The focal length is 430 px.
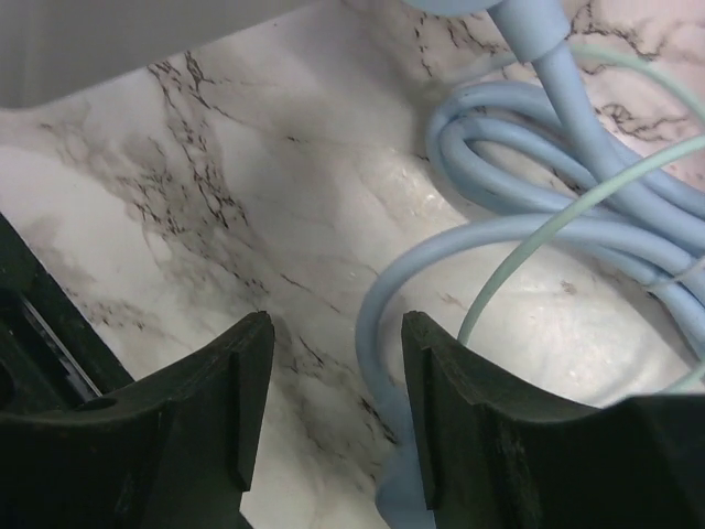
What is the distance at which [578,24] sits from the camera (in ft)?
0.49

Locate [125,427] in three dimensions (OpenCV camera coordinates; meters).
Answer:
(-0.031, 0.022, 0.058)

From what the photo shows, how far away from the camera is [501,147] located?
0.15 m

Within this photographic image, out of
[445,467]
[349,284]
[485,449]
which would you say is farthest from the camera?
[349,284]

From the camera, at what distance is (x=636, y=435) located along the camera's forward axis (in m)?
0.04

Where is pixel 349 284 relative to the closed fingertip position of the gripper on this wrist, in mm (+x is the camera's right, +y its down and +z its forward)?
(4, -13, 12)

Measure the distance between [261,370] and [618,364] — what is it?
12.3 cm

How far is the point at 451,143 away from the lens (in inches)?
5.74

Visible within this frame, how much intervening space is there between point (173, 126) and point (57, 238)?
0.222ft

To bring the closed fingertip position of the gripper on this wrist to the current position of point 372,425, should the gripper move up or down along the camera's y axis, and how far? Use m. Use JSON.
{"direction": "down", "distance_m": 0.040}

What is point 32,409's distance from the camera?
18.0 centimetres

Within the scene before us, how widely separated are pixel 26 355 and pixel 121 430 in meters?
0.17

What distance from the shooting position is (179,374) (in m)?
0.09

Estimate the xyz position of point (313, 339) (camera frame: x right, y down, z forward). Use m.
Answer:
(-0.016, 0.028, 0.163)

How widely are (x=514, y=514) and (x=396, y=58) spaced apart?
0.15 meters

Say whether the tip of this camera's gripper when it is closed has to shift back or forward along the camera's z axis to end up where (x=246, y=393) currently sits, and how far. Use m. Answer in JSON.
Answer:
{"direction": "back", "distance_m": 0.030}

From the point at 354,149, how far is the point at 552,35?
81mm

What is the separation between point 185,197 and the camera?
0.556 feet

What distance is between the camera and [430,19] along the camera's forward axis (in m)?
0.16

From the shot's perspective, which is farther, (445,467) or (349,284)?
(349,284)

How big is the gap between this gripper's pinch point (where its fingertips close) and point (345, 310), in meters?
0.01

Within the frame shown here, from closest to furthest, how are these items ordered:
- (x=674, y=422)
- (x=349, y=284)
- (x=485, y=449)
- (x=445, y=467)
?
(x=674, y=422), (x=485, y=449), (x=445, y=467), (x=349, y=284)

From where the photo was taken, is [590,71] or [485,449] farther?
[590,71]

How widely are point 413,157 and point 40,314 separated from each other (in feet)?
0.55

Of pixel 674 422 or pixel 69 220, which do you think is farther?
pixel 69 220

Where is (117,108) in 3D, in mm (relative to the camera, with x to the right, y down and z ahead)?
(-96, -64, 173)

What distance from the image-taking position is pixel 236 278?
167 mm
